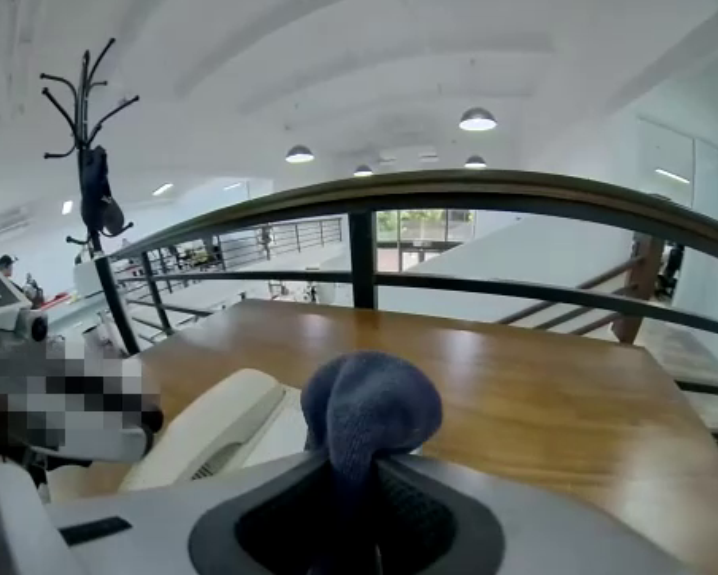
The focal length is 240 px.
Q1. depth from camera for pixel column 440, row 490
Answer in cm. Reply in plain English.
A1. It's 5.8 cm away.

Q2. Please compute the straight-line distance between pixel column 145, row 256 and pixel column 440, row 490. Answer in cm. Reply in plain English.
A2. ~183.4 cm

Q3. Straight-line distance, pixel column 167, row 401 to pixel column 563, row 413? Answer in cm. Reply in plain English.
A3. It comes to 55.8 cm.

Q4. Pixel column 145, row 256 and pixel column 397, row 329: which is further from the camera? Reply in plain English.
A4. My answer is pixel column 145, row 256.

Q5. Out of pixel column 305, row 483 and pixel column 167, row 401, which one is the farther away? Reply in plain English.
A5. Pixel column 167, row 401 is further.

